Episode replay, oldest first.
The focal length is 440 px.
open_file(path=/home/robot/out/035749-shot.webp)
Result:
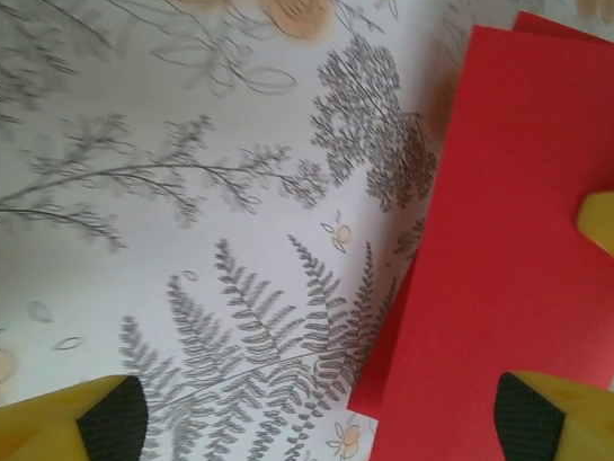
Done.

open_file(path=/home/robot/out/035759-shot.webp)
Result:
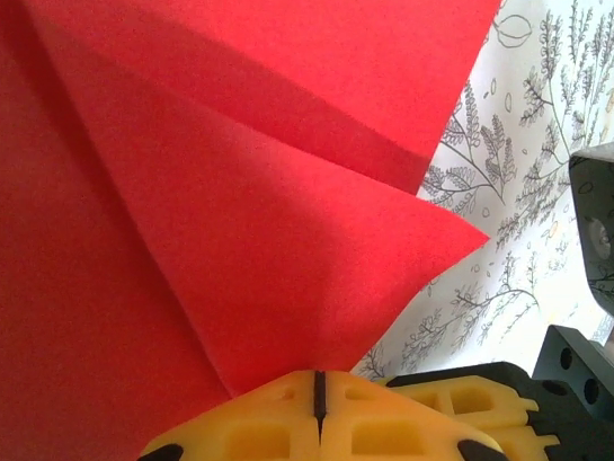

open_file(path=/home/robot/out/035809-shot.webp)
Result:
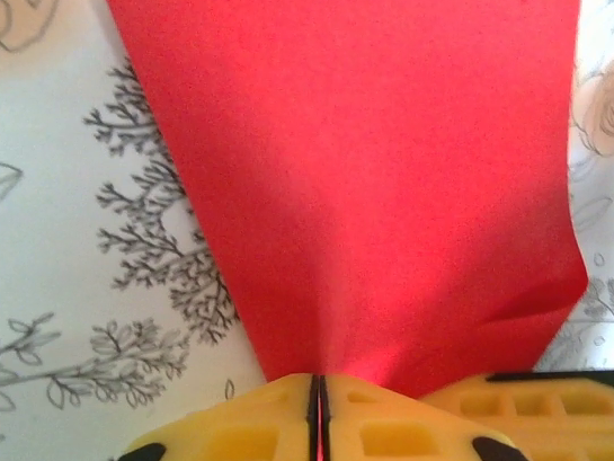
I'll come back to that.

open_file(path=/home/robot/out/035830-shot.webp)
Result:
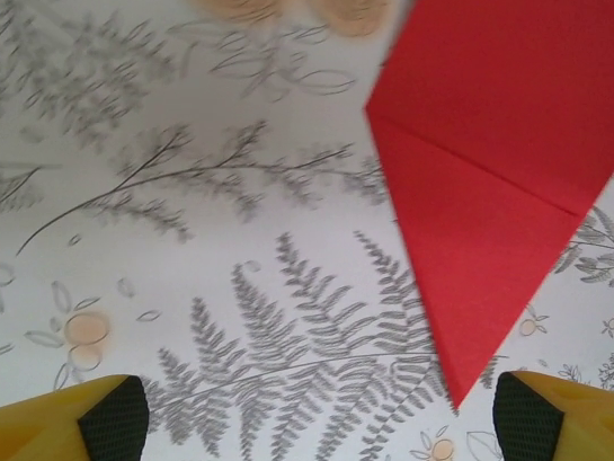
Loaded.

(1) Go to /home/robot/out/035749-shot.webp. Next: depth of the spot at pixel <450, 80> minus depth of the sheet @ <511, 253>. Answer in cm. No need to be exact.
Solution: Something like 4 cm.
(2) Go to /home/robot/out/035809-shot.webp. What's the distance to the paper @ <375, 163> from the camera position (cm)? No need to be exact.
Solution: Depth: 9 cm.
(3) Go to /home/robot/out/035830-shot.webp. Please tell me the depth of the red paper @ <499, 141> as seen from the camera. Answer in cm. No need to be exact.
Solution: 17 cm or so.
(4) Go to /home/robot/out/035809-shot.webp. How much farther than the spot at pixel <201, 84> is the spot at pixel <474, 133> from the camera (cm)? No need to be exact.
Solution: Roughly 3 cm farther from the camera.
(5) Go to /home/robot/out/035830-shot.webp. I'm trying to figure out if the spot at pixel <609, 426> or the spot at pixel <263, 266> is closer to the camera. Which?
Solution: Looks like the spot at pixel <609, 426>.
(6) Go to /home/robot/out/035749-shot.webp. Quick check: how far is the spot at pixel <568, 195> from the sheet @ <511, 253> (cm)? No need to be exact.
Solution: About 3 cm apart.
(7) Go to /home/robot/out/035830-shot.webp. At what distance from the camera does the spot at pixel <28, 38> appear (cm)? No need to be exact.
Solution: The depth is 13 cm.
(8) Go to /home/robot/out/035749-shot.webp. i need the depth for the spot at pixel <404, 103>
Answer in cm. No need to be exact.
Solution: Estimated at 19 cm.
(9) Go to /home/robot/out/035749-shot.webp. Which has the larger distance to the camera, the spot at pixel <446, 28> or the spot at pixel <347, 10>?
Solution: Farther: the spot at pixel <446, 28>
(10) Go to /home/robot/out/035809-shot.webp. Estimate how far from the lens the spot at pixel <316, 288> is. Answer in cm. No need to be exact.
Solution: The depth is 9 cm.
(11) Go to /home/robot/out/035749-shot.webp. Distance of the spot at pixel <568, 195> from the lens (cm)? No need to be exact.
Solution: Close to 16 cm.
